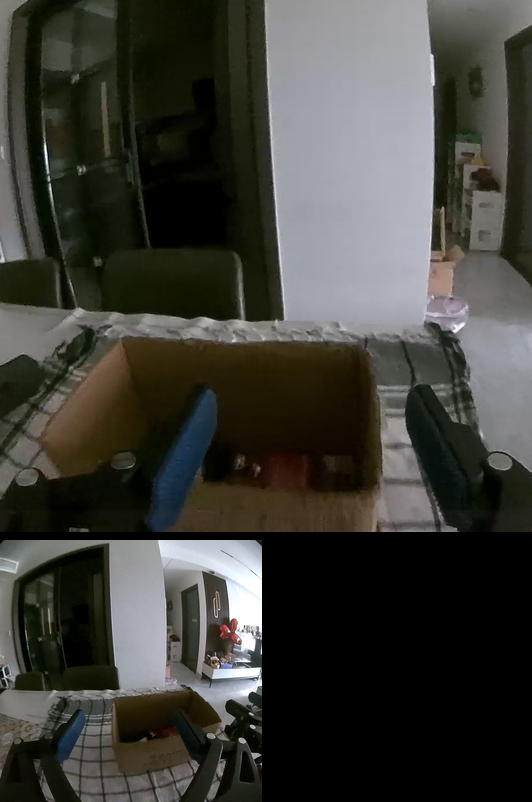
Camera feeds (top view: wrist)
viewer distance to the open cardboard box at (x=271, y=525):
16.2 cm.
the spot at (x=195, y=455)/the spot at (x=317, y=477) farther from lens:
The spot at (x=317, y=477).
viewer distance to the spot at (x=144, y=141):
153.4 cm.
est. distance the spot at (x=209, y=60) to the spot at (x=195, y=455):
163.2 cm.
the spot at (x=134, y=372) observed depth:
32.4 cm.
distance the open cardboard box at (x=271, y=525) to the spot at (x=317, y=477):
15.7 cm.
